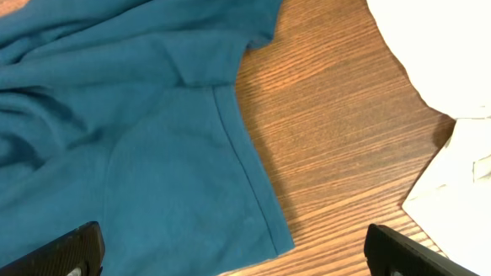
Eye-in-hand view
Compute the lateral displacement of the white garment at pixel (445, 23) from the center of the fingertips.
Answer:
Close to 7.2 in right.
In this image, how far are the gripper's fingertips from the blue cloth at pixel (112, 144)?
Answer:
I'd put it at 9.1 in.
would 3.1 in of forward travel leave the gripper short of the white garment
(Y/N)
Answer:
Y.
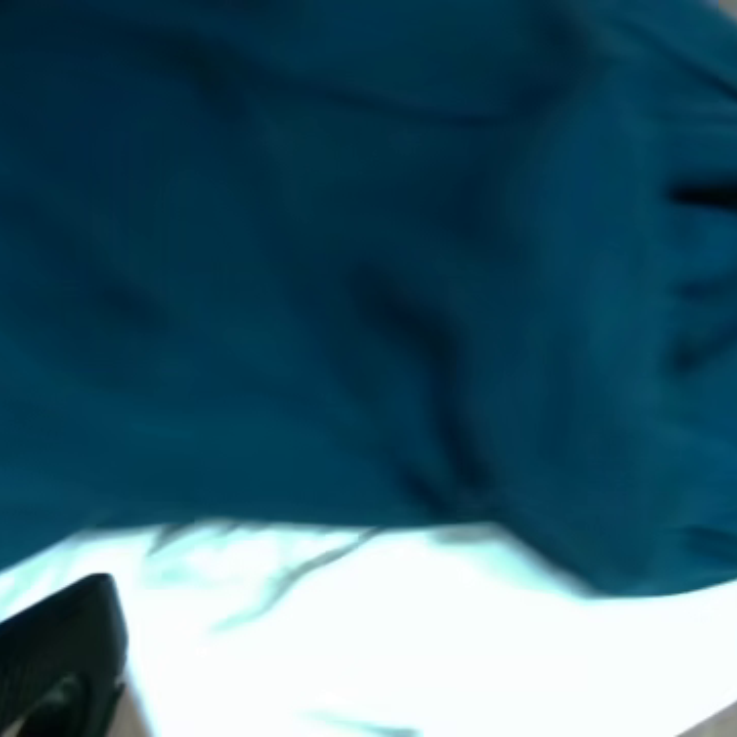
Compute the lateral displacement of the blue cloth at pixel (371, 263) from the center of the fingertips.
Answer:
Close to 0.9 in left.
would 3.3 in of forward travel leave the gripper short of the blue cloth
(Y/N)
Answer:
Y.
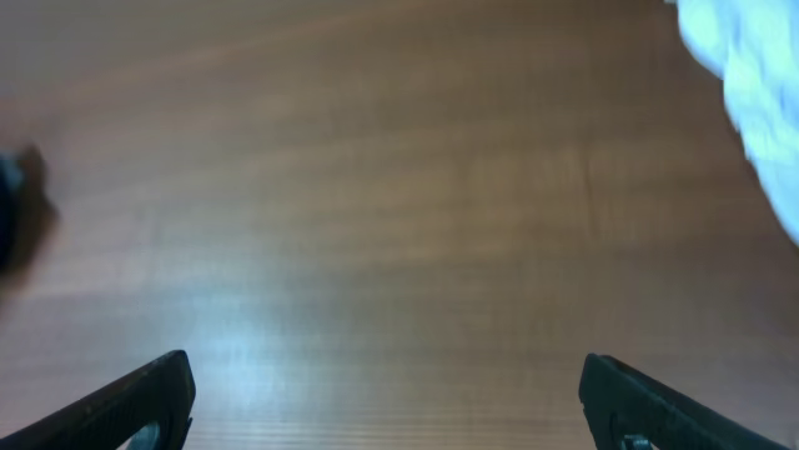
Compute the lateral displacement of the white garment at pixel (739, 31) from the center of the fingertips.
Answer:
Close to 11.7 in right.
would 7.6 in of forward travel leave the gripper short of the white garment
(Y/N)
Answer:
Y.
